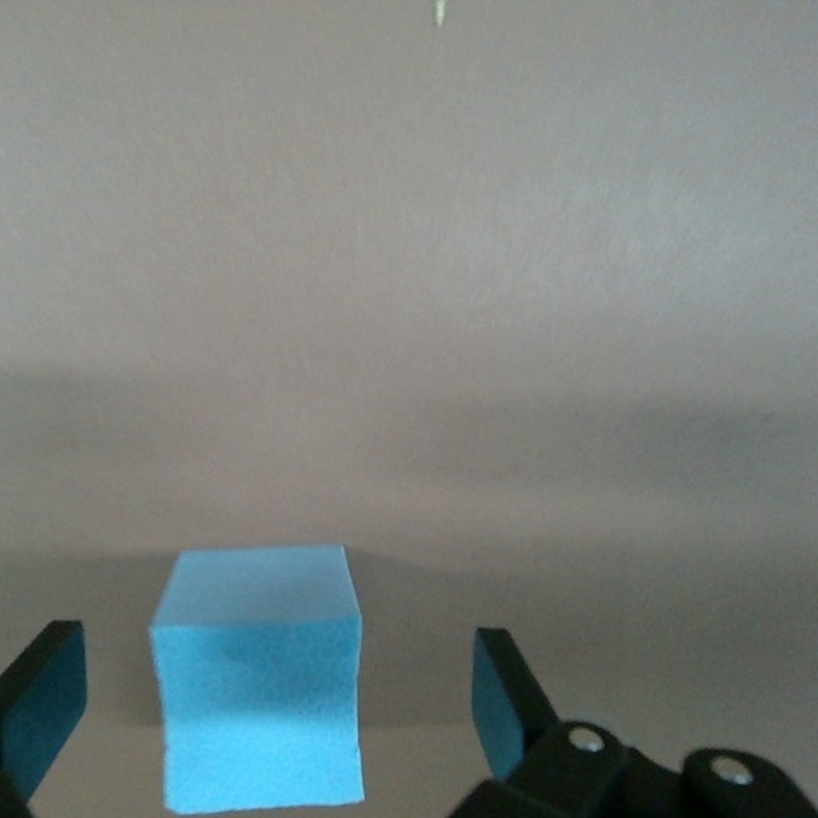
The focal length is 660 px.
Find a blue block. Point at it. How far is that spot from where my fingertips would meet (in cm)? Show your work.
Where the fingertips would meet: at (280, 666), depth ≈ 16.4 cm
Blue block: at (258, 680), depth ≈ 18.0 cm
Forward = object depth - fingertip depth = 18.0 - 16.4 = 1.6 cm
Right of the fingertips ≈ -0.7 cm
Down from the fingertips ≈ 1.0 cm
Distance = sqrt(forward^2 + right^2 + down^2) = sqrt(1.6^2 + (-0.7)^2 + 1.0^2) = 2.0 cm
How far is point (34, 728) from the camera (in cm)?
12.6
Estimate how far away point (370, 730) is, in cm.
24.4
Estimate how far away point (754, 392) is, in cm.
23.3
